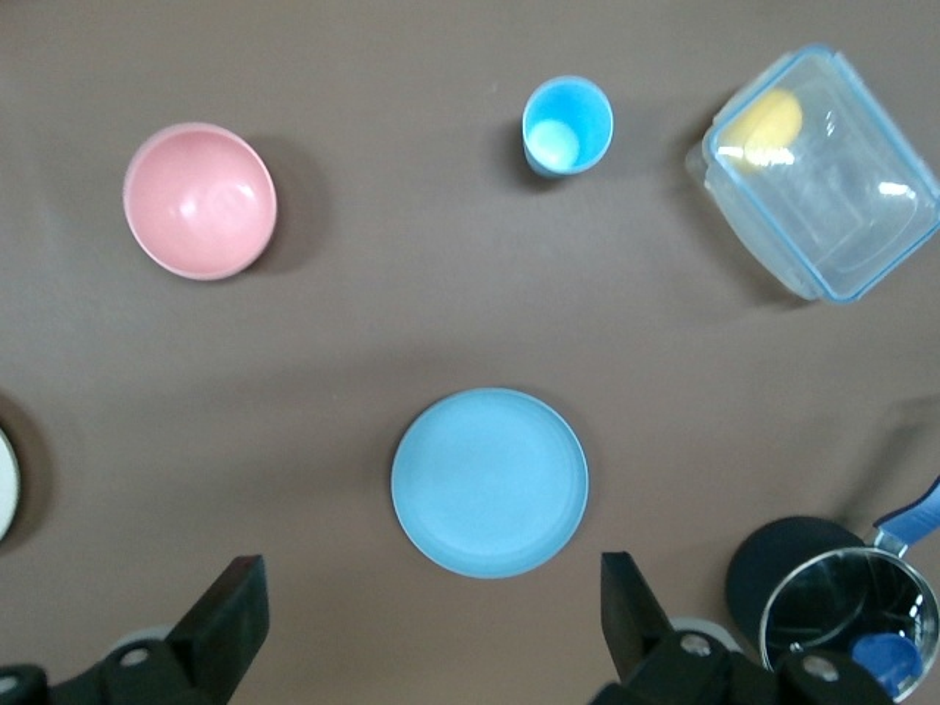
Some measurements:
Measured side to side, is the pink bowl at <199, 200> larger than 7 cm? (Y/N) Y
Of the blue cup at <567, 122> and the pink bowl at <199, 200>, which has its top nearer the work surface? The pink bowl
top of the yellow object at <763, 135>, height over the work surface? 6.7 cm
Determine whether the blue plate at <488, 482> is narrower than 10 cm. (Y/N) N
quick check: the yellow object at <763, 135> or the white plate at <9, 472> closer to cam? The yellow object
